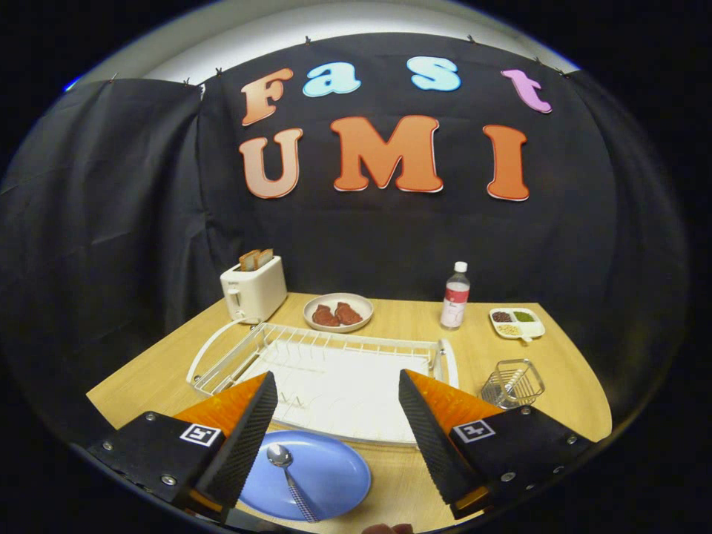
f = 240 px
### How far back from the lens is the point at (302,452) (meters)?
0.228

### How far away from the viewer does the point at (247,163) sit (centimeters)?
79.2

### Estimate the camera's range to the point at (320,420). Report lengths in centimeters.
29.8

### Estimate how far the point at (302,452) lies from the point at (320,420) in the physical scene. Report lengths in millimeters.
75

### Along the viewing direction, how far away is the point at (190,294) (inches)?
32.7

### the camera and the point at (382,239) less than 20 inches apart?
no

